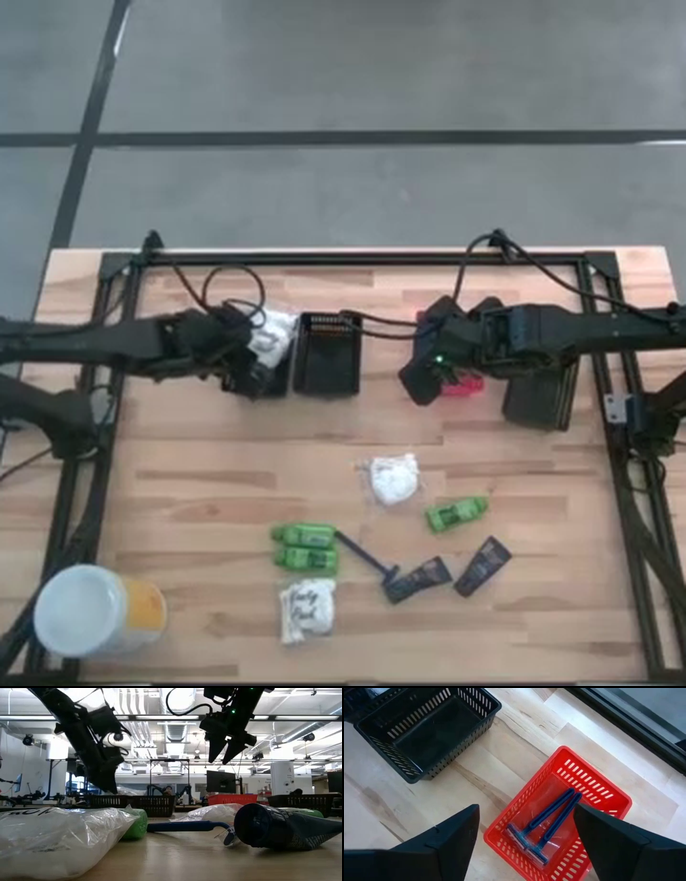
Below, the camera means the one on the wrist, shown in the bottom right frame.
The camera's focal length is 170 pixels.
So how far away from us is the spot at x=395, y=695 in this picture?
Close to 228 mm.
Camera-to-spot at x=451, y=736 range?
Depth: 274 mm.
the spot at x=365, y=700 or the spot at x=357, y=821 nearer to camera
Pretty sure it's the spot at x=357, y=821.
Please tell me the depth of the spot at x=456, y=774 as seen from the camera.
Approximately 261 mm.
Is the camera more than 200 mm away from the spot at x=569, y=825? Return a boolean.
True
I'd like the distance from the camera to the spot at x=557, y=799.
That's 253 mm.
